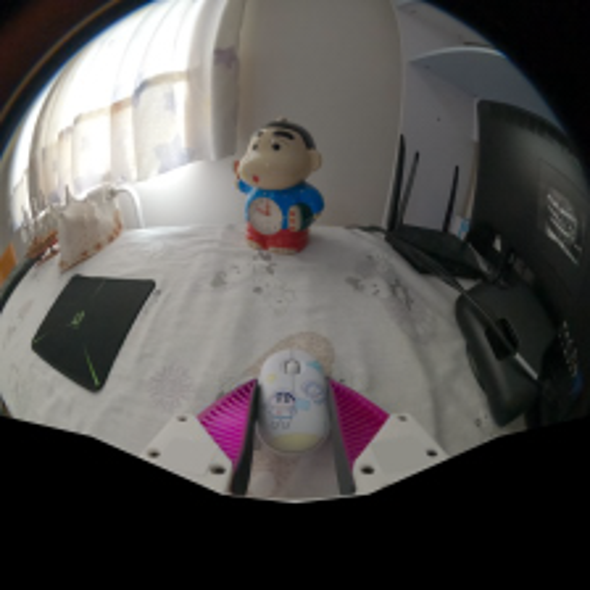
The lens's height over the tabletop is 8.1 inches.
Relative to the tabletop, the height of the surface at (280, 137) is 7.6 inches.
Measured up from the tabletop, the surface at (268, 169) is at 5.7 inches.
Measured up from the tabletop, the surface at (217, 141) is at 7.1 inches.
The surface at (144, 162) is 6.4 inches above the tabletop.
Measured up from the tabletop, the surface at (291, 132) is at 8.0 inches.
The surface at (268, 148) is 6.9 inches above the tabletop.
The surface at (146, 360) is 0.0 inches above the tabletop.
